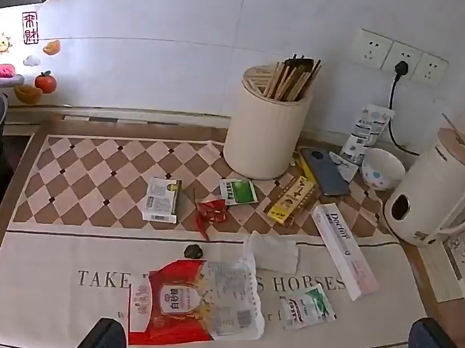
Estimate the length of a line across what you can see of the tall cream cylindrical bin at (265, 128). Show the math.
Real size ≈ 14.0 cm
Edges: (233, 115), (298, 137)
Size in pixels = √((298 - 233)² + (137 - 115)²) = 69 px
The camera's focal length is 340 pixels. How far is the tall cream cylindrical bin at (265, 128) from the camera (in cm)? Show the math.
Distance from the camera = focal length · real size / size in pixels = 340 · 14.0 / 69 = 69.0 cm
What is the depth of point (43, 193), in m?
0.58
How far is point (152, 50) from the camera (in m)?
0.64
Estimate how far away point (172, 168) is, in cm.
70.6
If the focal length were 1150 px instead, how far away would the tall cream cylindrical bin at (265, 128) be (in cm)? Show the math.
Distance from the camera = focal length · real size / size in pixels = 1150 · 14.0 / 69 = 233.3 cm
